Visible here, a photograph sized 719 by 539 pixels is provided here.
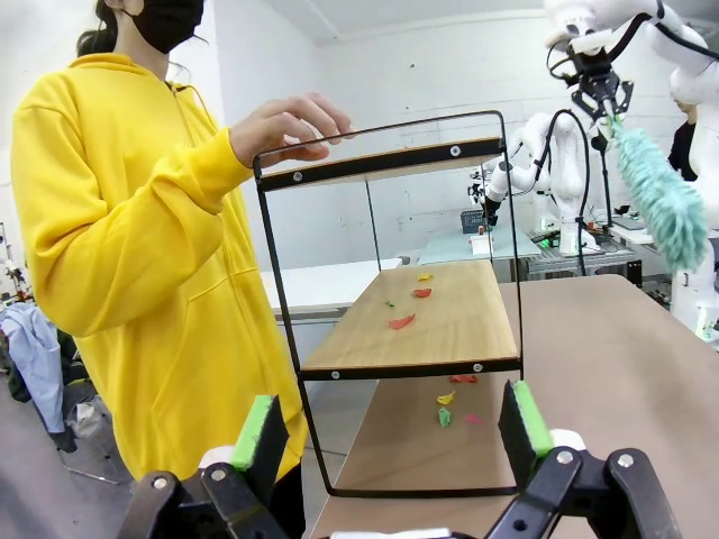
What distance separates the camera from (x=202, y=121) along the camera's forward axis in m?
0.571

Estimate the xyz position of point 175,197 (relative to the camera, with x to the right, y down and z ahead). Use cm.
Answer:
(-17.8, -8.7, 34.0)

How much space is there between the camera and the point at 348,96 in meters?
3.306

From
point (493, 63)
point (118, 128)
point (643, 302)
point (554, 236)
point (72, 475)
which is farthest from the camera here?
point (493, 63)

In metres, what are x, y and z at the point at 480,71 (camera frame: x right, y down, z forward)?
(0.969, -1.891, 3.056)

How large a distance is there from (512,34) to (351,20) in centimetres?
141.1

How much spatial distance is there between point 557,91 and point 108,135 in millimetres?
3601

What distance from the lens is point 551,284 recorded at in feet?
3.298

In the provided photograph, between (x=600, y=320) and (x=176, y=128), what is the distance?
82.5 cm

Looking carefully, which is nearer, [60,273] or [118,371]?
[60,273]

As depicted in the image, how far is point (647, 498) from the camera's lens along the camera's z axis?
7.1cm

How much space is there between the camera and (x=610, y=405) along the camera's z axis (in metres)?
0.460

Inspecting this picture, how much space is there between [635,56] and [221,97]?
3494 mm

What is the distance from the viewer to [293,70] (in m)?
2.675

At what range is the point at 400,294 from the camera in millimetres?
556

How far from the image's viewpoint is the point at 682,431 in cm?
36.2

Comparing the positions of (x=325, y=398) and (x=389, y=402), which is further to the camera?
(x=325, y=398)

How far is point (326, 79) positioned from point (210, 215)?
3.450 m

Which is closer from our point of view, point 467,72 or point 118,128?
point 118,128

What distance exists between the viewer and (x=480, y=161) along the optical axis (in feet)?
1.015

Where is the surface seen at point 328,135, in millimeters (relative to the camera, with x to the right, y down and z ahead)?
(-37, -146, 360)

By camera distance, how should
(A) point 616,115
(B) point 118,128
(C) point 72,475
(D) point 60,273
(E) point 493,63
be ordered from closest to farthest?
(D) point 60,273
(B) point 118,128
(A) point 616,115
(C) point 72,475
(E) point 493,63

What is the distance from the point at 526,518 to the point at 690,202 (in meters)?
0.414
